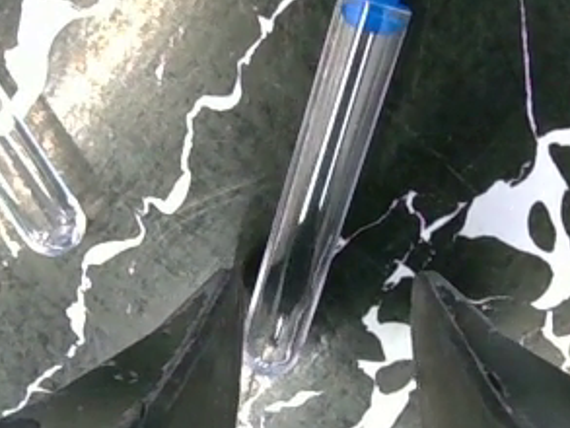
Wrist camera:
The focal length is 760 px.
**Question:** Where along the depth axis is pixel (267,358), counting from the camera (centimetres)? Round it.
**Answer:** About 16 centimetres.

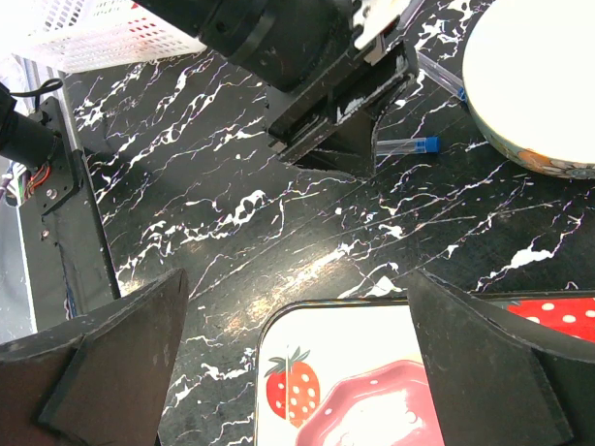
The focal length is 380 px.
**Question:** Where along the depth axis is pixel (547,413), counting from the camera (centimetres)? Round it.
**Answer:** About 6 centimetres.

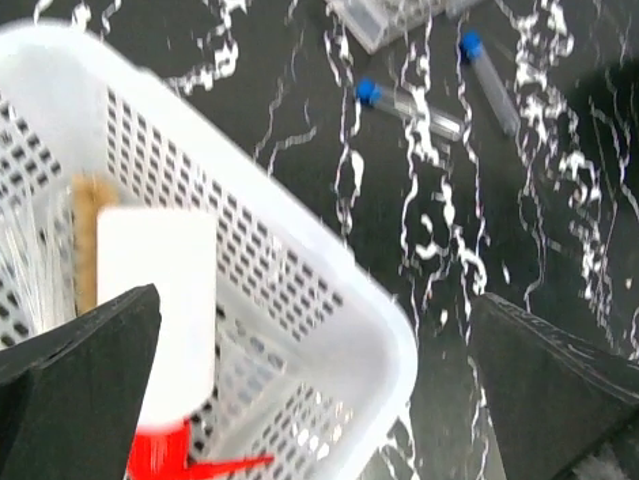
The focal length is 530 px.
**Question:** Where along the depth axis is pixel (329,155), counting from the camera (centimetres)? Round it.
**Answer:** About 38 centimetres.

